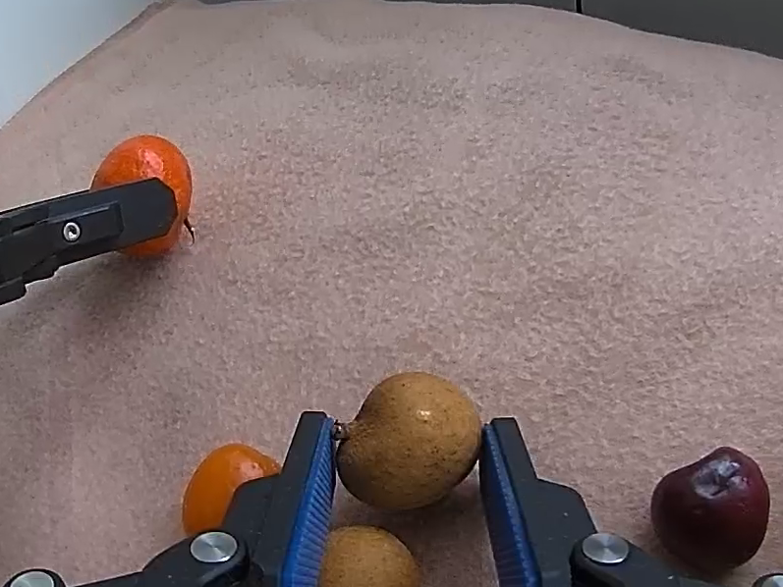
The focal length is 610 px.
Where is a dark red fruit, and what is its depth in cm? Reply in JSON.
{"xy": [710, 508], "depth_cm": 9.5}
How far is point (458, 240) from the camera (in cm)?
17.3
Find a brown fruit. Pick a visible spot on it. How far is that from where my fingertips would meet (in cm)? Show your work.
Where the fingertips would meet: pixel (405, 446), depth ≈ 12.9 cm
Brown fruit: pixel (410, 447), depth ≈ 11.4 cm
Forward = object depth - fingertip depth = 11.4 - 12.9 = -1.5 cm
Right of the fingertips ≈ 0.1 cm
Down from the fingertips ≈ -0.4 cm
Distance = sqrt(forward^2 + right^2 + down^2) = sqrt((-1.5)^2 + 0.1^2 + (-0.4)^2) = 1.6 cm
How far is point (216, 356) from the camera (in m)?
0.17
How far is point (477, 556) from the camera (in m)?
0.12
